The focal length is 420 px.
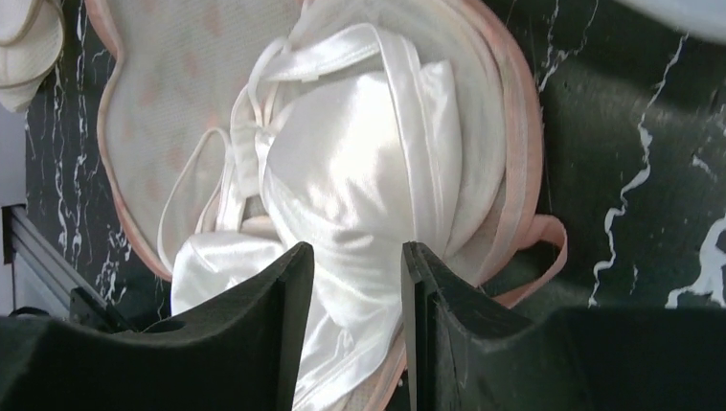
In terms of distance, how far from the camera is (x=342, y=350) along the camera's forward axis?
247 mm

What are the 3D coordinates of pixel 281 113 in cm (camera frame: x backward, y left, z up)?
(-24.2, 4.7, 5.3)

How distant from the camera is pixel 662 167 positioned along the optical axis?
16.2 cm

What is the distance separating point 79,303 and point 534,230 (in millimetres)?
548

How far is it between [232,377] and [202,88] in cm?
30.1

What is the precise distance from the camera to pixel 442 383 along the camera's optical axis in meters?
0.081

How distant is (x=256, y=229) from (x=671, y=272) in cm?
22.7

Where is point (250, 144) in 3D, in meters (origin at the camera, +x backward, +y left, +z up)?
(-0.267, 0.071, 0.039)

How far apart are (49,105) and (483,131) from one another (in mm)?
542

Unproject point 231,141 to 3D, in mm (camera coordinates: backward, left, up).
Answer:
(-278, 87, 43)

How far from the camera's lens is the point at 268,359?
0.090m

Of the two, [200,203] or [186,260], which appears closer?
[186,260]

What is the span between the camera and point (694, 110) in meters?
0.153

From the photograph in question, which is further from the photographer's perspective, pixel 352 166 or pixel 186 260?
pixel 186 260

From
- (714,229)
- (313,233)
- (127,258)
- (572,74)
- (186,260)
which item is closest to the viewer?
(714,229)

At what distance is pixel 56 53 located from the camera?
17.59 inches

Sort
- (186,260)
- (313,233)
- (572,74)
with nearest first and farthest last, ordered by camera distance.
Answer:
(572,74), (313,233), (186,260)

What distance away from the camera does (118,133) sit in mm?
375

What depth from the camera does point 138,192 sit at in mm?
385

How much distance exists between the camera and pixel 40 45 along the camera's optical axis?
0.446 metres

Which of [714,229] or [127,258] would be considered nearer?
[714,229]

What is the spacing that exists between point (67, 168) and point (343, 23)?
0.443 metres

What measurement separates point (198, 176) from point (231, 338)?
0.303m
